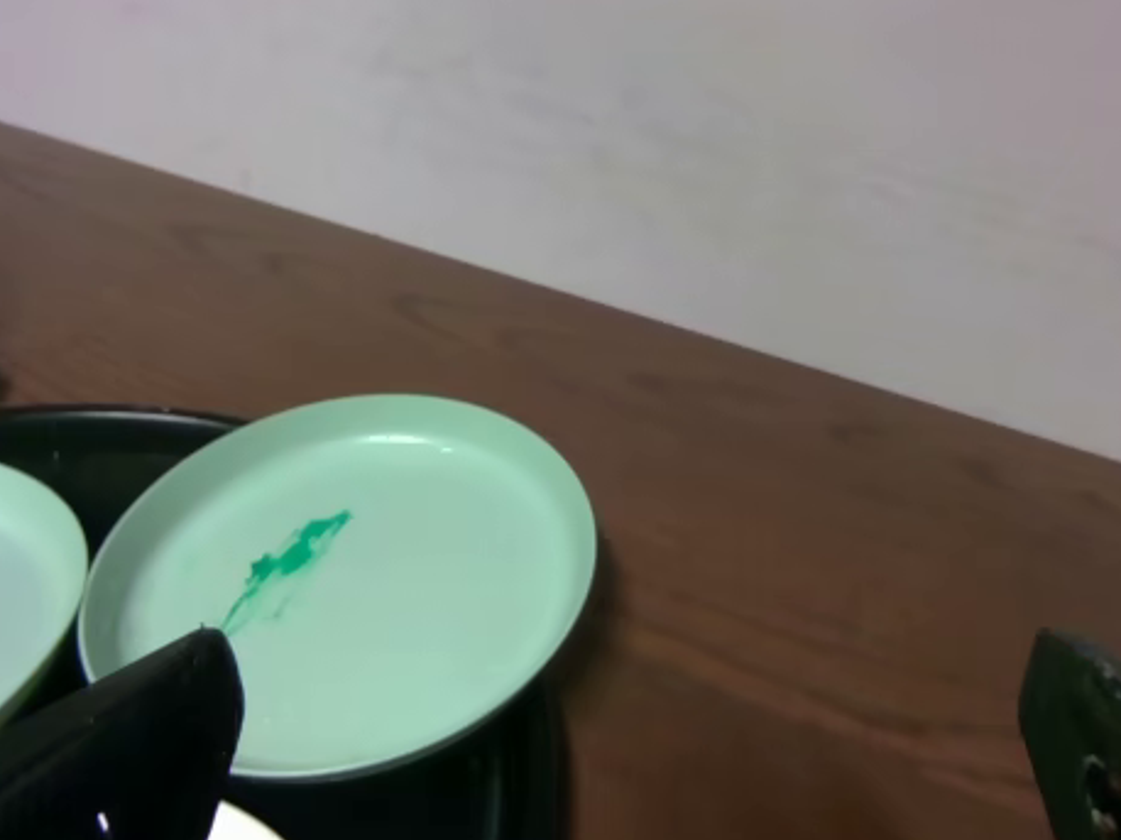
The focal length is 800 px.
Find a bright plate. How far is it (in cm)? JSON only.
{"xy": [365, 535], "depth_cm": 32.8}
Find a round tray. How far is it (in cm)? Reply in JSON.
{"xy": [473, 799], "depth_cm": 25.6}
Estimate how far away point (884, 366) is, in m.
0.579
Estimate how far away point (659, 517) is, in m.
0.410
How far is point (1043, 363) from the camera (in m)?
0.541
